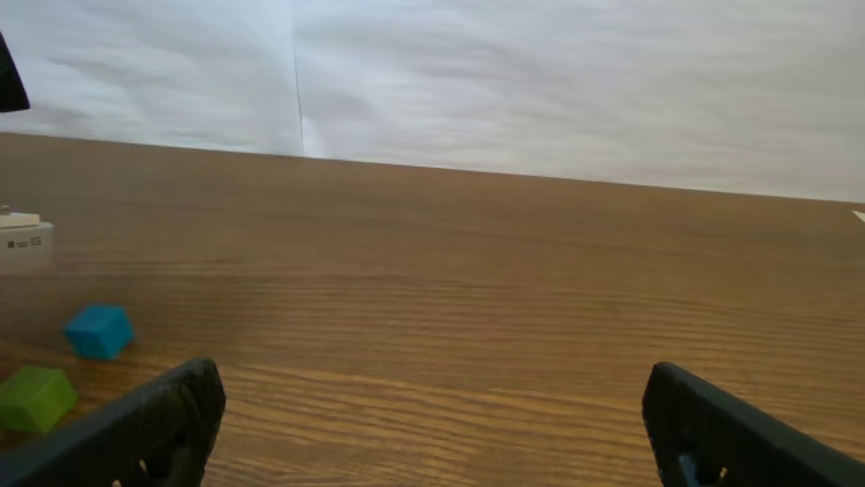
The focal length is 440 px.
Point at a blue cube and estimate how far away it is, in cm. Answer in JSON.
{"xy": [99, 332], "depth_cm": 30.5}
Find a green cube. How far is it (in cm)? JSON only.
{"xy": [33, 398], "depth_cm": 25.3}
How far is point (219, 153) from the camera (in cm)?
63.8
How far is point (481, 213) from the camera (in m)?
0.528
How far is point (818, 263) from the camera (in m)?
0.472
